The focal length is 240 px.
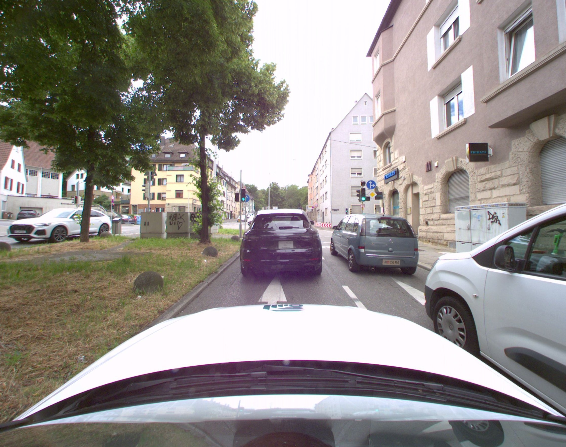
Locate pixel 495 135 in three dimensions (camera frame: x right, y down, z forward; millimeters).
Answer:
(6847, -2802, 7842)

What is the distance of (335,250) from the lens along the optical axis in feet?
30.1

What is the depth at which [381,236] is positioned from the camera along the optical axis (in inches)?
243

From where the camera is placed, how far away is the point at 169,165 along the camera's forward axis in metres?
50.5

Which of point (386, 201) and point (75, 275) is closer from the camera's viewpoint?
point (75, 275)

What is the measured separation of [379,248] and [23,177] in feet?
175

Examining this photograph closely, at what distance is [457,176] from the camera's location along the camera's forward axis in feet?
32.9

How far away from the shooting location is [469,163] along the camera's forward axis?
897 centimetres

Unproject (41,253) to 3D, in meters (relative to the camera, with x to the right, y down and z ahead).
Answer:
(-7.51, 0.91, 7.58)

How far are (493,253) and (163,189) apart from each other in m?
55.1

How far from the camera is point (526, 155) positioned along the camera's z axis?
6.90 meters

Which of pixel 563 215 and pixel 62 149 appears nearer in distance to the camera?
pixel 563 215

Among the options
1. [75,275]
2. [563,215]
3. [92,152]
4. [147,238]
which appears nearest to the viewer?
[563,215]

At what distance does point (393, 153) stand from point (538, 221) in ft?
47.9

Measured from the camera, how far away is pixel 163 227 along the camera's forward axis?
12661 millimetres

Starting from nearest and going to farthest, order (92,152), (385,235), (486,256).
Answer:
(486,256) → (385,235) → (92,152)

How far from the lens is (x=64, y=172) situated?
29.0 ft

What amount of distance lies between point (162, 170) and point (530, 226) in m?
56.5

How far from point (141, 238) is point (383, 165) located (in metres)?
15.5

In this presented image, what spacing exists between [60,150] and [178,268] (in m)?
7.04

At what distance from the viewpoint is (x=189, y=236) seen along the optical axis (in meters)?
12.6

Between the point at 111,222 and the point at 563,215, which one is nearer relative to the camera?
the point at 563,215

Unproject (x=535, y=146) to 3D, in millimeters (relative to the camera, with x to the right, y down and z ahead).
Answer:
(6939, -2098, 6722)
